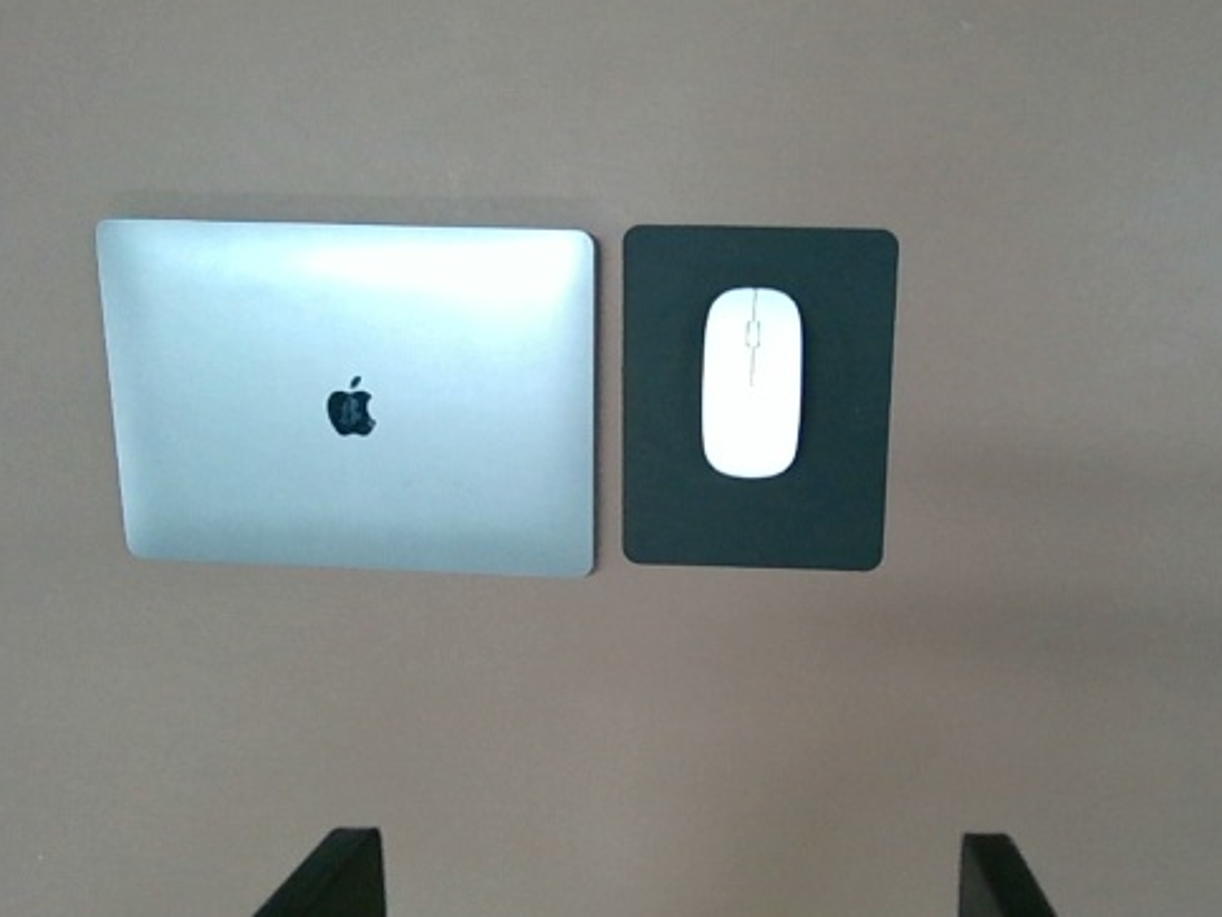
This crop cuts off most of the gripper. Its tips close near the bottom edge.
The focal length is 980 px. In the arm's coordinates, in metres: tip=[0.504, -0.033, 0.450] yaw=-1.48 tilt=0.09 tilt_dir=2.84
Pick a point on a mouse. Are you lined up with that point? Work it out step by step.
Mouse: pixel (756, 324)
Spot straight below the gripper: (741, 489)
Error right in the picture ≈ 0.010 m
Error up in the picture ≈ 0.100 m
Picture right, in the arm's axes = (cos(yaw), sin(yaw)) = (cos(-1.48), sin(-1.48)) = (0.091, -0.996)
Picture up, in the arm's axes = (-sin(yaw), cos(yaw)) = (0.996, 0.091)
Move = error right × picture right + error up × picture up = 0.010 × (0.091, -0.996) + 0.100 × (0.996, 0.091) = (0.101, -0.001) m
Goal = tip + move = (0.504, -0.033) + (0.101, -0.001) = (0.605, -0.034) m
Length of the move = √(0.101² + (-0.001)²) = 0.101 m
Lined up (within 0.02 m)? 0.101 ≥ 0.02, so no
